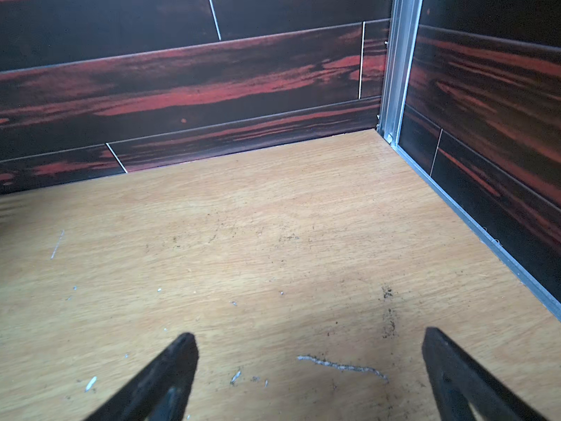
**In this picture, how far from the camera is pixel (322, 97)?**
Depth: 16.9 inches.

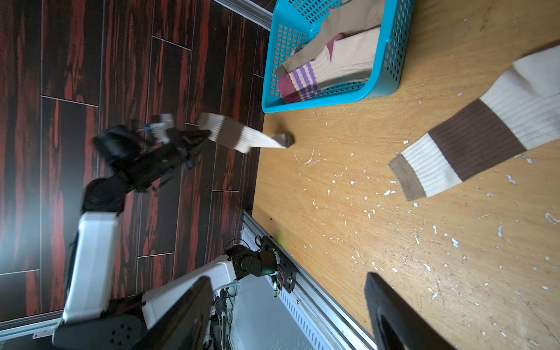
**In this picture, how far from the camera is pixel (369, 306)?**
Depth: 3.4 inches.

